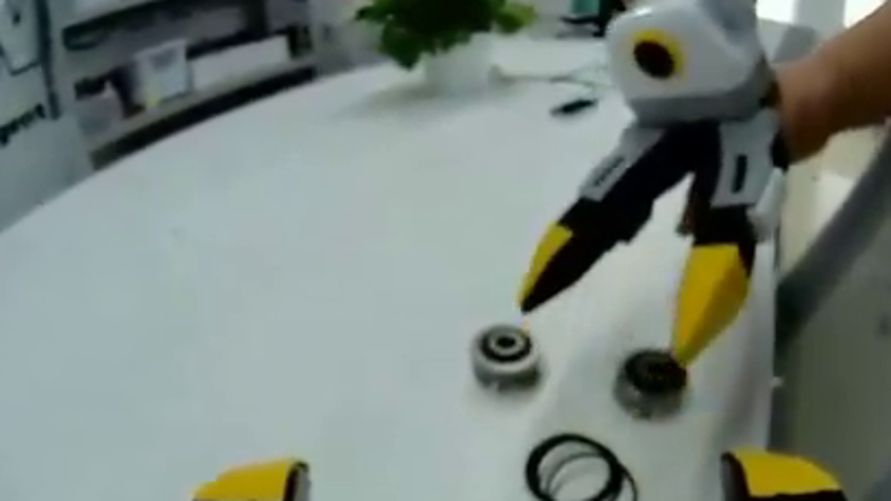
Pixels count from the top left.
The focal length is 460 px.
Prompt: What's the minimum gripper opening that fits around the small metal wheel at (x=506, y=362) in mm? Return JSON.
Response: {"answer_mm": 38}

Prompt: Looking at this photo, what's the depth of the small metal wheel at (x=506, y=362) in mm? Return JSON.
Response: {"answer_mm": 253}

